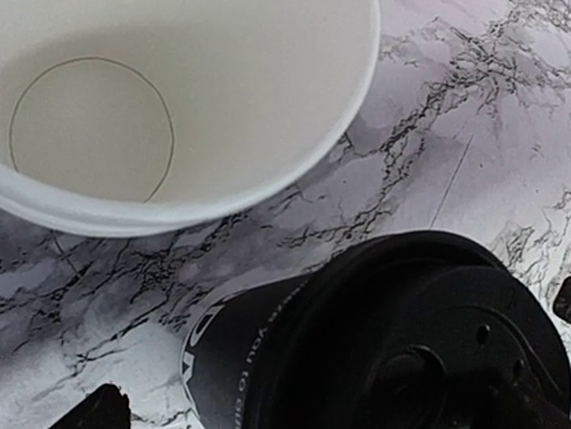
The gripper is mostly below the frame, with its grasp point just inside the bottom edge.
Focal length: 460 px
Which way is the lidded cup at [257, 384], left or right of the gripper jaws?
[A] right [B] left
[B] left
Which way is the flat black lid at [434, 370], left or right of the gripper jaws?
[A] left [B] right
[B] right
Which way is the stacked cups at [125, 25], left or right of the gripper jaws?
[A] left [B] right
[A] left
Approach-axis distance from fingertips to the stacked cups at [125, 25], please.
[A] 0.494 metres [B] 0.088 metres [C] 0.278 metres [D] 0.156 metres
[B] 0.088 metres
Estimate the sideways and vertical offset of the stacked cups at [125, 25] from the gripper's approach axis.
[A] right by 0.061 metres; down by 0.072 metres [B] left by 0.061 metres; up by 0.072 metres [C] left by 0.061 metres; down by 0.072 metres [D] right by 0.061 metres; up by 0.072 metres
[B] left by 0.061 metres; up by 0.072 metres
